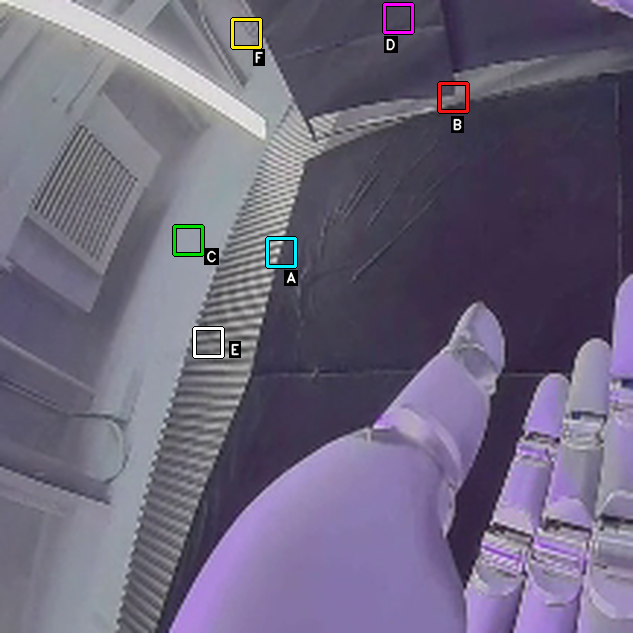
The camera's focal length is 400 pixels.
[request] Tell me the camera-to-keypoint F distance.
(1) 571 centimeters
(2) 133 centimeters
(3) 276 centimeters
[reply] 3
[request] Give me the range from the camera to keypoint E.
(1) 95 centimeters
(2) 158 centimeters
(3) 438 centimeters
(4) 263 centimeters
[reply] 2
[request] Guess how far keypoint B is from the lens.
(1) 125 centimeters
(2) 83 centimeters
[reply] 1
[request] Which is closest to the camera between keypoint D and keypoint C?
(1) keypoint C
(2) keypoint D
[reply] 2
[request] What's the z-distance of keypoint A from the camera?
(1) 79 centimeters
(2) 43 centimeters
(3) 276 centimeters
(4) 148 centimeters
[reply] 4
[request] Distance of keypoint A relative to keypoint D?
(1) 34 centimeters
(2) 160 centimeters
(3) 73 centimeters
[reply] 3
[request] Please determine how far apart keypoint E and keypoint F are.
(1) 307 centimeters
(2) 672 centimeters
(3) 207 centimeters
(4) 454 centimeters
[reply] 3
